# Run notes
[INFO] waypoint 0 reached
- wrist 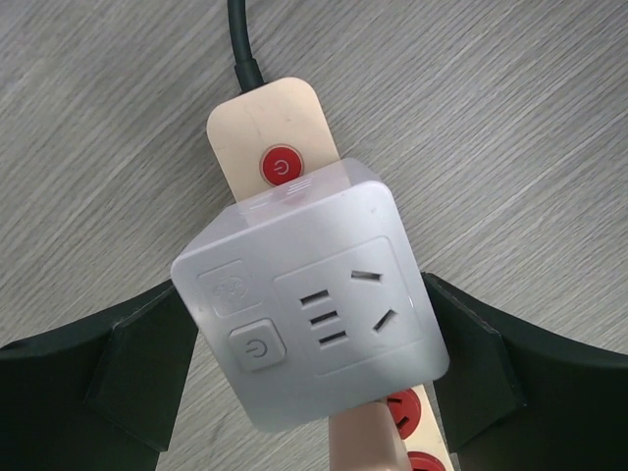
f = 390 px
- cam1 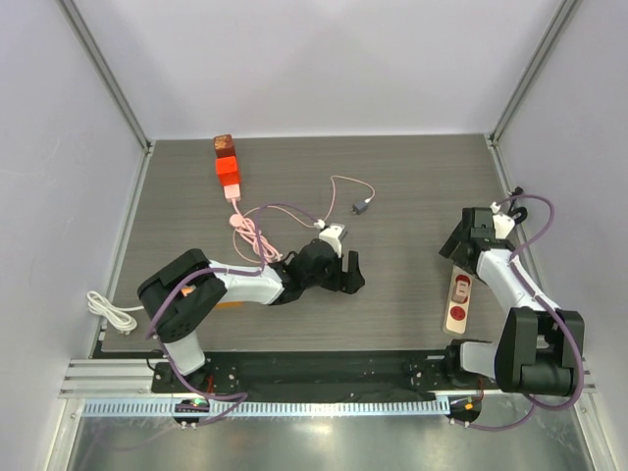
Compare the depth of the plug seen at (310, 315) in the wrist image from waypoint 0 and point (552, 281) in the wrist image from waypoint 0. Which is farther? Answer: Point (552, 281) in the wrist image from waypoint 0
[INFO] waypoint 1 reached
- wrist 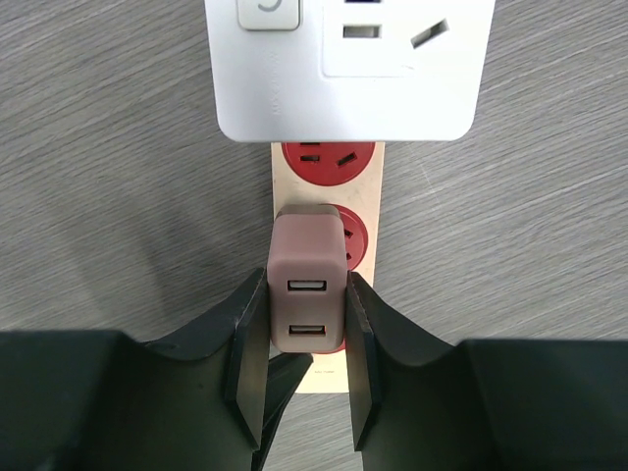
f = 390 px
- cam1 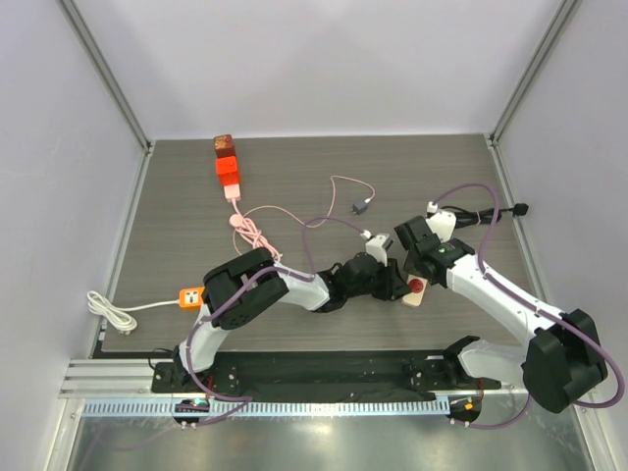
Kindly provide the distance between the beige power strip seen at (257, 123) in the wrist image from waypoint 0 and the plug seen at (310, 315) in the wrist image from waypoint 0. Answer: 82 mm
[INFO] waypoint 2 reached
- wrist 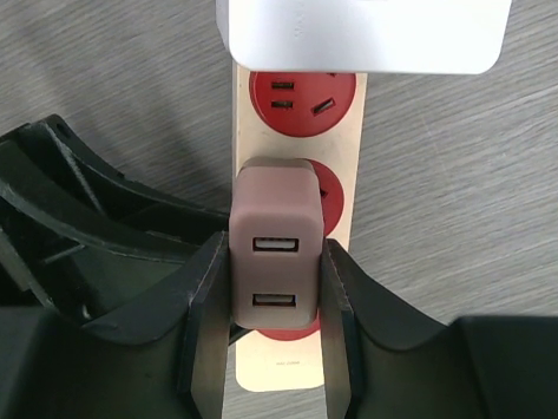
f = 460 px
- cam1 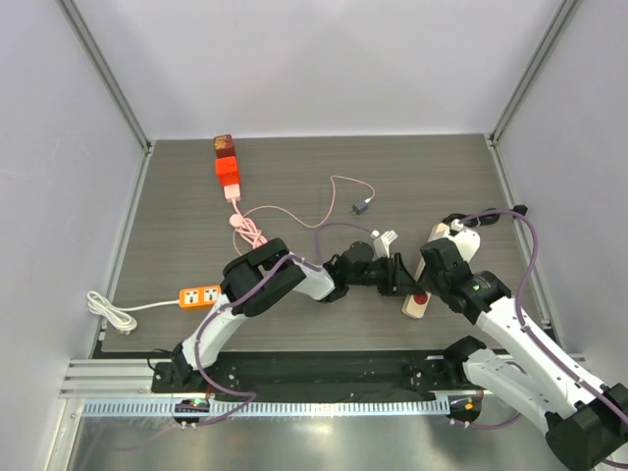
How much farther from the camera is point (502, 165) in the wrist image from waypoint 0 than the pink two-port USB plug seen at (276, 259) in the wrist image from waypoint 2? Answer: 55 mm
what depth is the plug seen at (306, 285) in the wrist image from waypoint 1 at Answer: 126 mm
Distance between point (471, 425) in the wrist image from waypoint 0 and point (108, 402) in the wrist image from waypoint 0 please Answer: 87 mm
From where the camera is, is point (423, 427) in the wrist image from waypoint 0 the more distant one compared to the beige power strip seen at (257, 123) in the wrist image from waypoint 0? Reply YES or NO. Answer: YES
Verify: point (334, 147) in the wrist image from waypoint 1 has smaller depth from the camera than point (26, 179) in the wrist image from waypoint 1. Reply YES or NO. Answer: YES
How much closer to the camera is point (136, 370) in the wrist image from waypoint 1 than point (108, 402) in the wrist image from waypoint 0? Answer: 39 mm
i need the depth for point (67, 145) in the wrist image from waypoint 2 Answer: 183 mm
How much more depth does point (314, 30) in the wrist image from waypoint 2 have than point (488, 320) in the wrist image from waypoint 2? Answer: 72 mm
